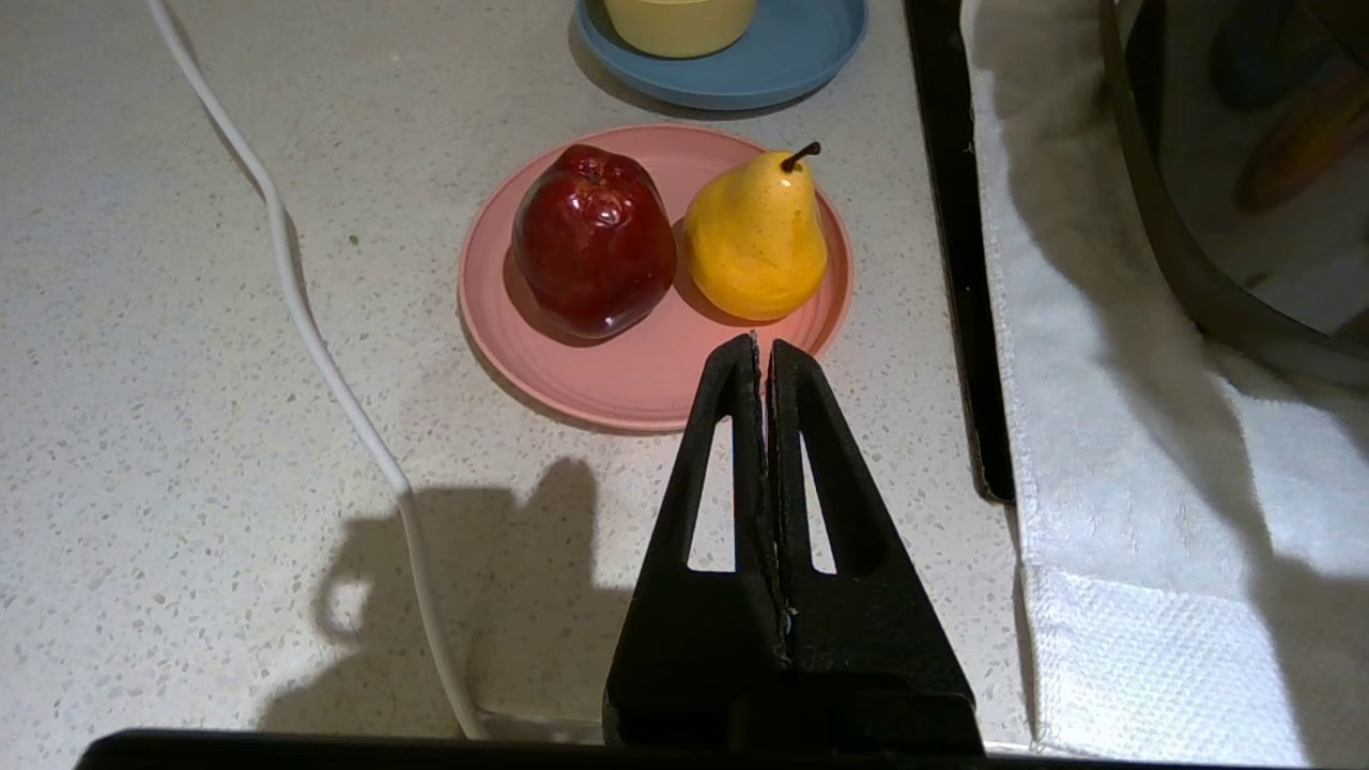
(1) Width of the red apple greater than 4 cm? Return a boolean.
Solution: True
